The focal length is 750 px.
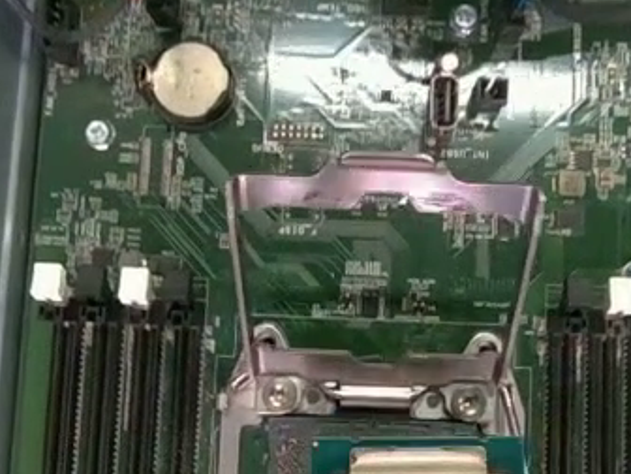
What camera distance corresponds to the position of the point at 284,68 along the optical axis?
20.0 cm

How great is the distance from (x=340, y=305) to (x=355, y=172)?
3.4 centimetres

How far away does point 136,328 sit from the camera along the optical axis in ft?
0.620

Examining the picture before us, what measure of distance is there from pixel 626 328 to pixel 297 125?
0.099 m

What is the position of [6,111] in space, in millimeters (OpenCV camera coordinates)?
(-76, -31, 190)

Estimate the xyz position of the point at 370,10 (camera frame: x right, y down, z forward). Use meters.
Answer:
(0.015, -0.061, 0.201)

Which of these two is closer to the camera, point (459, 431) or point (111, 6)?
point (459, 431)

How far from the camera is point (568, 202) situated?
0.191 metres

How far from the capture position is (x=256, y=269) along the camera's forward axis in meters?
0.193

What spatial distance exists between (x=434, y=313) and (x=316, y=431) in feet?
0.137

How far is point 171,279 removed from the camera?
17.9cm

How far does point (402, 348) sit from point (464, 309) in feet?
0.062

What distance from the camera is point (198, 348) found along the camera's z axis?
0.190 metres

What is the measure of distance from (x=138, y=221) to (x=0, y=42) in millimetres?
53

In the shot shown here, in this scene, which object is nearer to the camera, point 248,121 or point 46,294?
point 46,294

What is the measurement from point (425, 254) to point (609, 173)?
0.053 meters

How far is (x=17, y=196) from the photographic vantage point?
195mm

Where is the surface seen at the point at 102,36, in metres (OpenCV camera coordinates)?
(-0.056, -0.053, 0.204)

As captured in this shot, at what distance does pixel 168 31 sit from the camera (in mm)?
203

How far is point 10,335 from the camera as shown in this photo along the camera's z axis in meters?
0.192

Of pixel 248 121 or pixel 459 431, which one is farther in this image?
pixel 248 121
